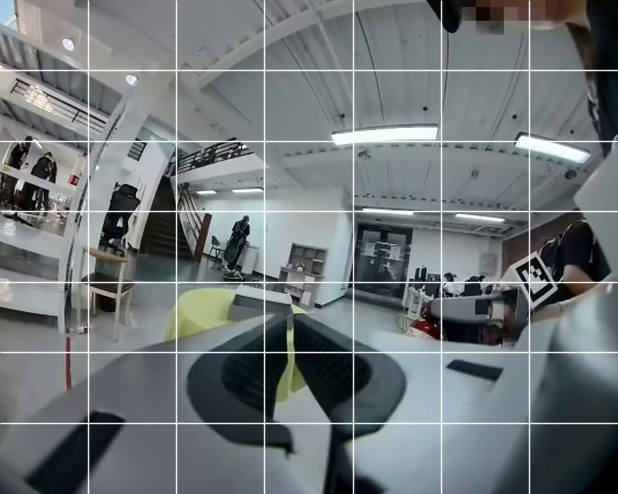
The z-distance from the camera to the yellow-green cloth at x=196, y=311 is 0.54 metres.
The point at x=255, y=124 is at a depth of 2.34 metres.
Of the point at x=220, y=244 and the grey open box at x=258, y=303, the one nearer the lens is the grey open box at x=258, y=303.
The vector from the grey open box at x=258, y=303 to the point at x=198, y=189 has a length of 6.21 metres.
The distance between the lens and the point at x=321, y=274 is 3.86 metres.
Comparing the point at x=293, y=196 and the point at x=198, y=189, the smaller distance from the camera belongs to the point at x=293, y=196.
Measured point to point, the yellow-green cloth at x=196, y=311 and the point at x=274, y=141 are 3.06 metres apart.
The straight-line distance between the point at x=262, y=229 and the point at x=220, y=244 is 1.34 metres.
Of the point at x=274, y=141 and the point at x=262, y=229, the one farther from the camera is the point at x=262, y=229.
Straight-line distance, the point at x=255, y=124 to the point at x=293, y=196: 2.31 metres.
